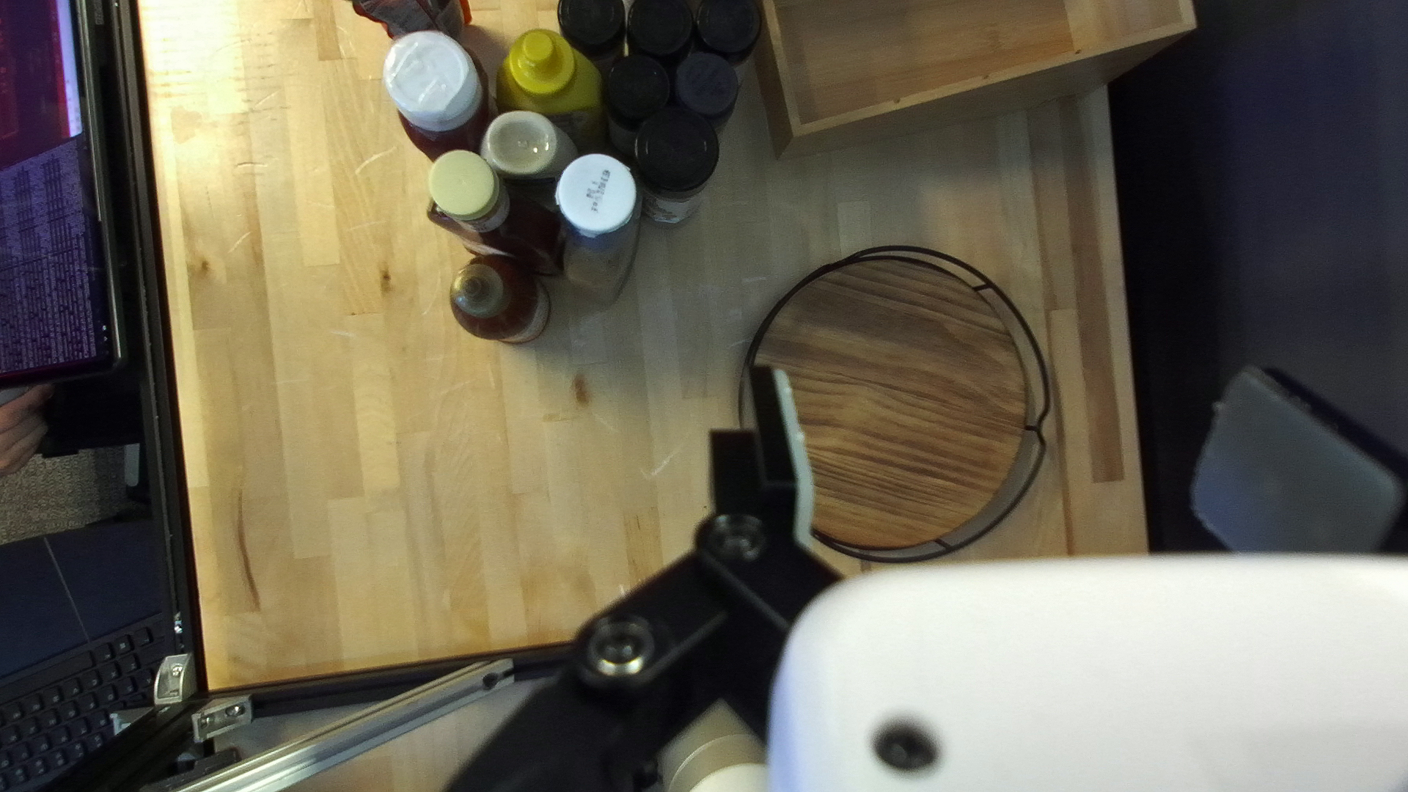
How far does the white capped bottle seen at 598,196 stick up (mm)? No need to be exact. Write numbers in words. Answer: two hundred eleven millimetres
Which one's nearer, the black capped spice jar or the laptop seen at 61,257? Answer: the black capped spice jar
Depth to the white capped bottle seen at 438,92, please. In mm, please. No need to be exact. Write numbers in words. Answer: four hundred fifty-seven millimetres
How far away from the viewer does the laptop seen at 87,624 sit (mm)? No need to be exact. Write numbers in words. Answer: seven hundred seventy-five millimetres
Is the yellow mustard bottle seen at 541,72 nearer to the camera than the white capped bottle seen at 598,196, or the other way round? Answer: the white capped bottle
